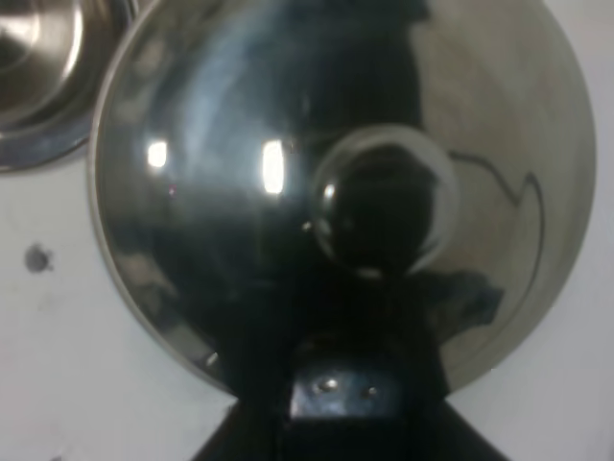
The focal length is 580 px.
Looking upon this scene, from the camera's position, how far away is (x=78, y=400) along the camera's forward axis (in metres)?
0.235

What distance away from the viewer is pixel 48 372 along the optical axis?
0.227m

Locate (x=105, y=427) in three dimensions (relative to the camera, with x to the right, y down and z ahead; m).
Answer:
(-0.083, 0.081, 0.242)

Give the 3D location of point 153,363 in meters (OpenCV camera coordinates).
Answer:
(-0.064, 0.054, 0.243)

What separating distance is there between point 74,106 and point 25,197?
3.8cm

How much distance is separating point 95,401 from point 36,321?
43mm

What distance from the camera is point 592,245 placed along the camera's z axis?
1.093 feet

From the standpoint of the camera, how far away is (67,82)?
0.194 meters

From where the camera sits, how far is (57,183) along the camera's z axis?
21.1 centimetres

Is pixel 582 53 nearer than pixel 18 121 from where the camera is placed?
No

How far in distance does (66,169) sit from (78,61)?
0.039 metres

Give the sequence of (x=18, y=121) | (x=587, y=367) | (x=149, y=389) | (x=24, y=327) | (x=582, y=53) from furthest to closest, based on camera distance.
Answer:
(x=587, y=367)
(x=582, y=53)
(x=149, y=389)
(x=24, y=327)
(x=18, y=121)

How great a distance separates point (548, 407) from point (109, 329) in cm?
26.6

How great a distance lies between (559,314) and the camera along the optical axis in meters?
0.337

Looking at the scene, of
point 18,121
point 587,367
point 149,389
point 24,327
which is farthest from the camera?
point 587,367

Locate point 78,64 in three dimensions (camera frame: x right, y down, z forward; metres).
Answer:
(-0.076, -0.056, 0.194)

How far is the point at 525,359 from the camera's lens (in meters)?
0.335

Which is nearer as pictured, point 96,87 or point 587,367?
point 96,87

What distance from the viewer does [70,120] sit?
203mm

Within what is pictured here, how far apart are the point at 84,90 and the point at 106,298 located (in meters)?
0.080

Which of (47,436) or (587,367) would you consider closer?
(47,436)

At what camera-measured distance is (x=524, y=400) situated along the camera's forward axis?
0.344m

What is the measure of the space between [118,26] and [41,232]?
79 mm
